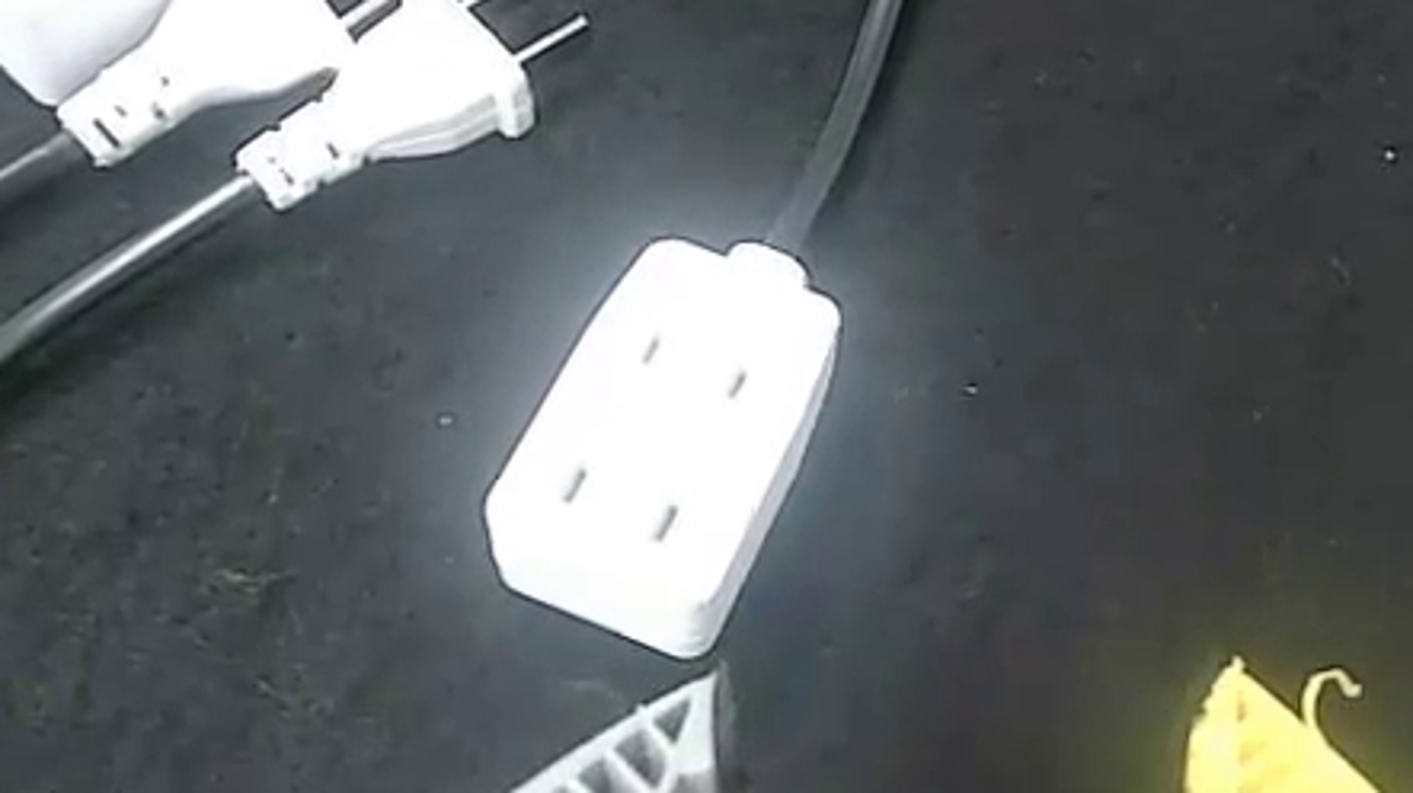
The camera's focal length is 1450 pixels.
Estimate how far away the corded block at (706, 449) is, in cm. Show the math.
Physical size ~ 3.1 cm
Edges: (560, 376), (788, 491)
Size in pixels = sqrt((788 - 560)**2 + (491 - 376)**2) = 255 px
Distance = focal length * physical size / size in pixels = 1450 * 3.1 / 255 = 17.6 cm
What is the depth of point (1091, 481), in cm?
20.5
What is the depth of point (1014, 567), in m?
0.20
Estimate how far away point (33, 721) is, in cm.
17.5
